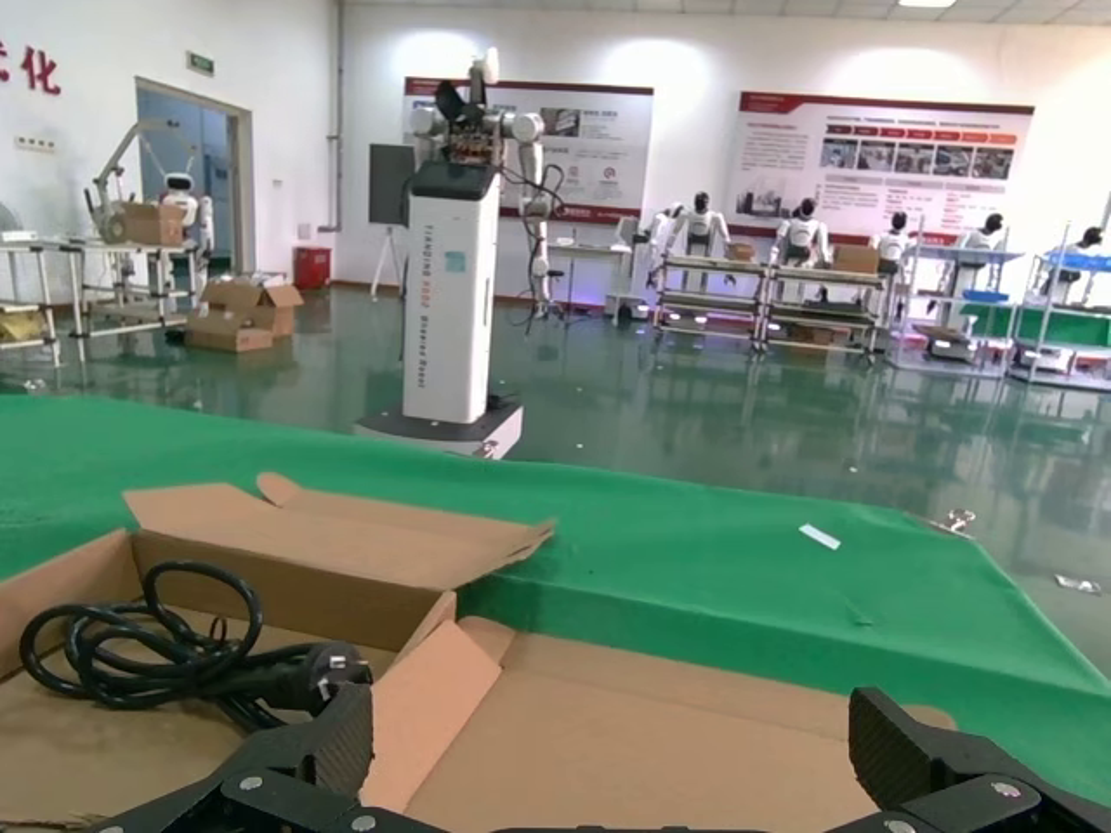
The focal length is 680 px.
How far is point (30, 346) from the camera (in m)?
4.116
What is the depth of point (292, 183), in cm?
647.2
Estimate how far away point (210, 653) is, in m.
0.384
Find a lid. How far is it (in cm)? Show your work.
Position in the image: (372, 538)
Edge pixels: (129, 492), (514, 561)
Apparent size = √((514 - 129)² + (561 - 492)²) = 391 px
Real size ≈ 31.9 cm
Depth = focal length × real size / apparent size = 680 × 31.9 / 391 = 55.5 cm
